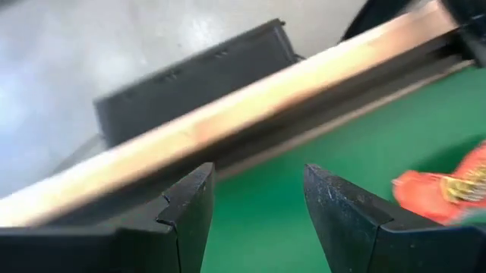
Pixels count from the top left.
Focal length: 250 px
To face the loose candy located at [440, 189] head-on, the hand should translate 10 centimetres to the right and 2 centimetres down.
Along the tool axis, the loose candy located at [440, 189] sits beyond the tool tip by 2 centimetres.
